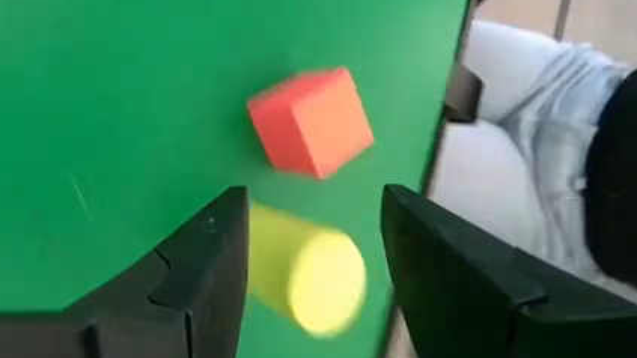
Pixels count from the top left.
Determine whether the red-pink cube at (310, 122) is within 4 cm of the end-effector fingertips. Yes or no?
no
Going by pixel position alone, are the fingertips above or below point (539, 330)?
The fingertips appear above point (539, 330) in the photo.
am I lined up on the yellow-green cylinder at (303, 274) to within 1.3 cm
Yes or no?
no
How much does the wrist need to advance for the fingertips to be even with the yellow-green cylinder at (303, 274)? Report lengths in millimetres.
About 17 mm, forward only.
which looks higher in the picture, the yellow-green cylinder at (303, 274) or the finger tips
In the picture, the finger tips appear higher than the yellow-green cylinder at (303, 274).
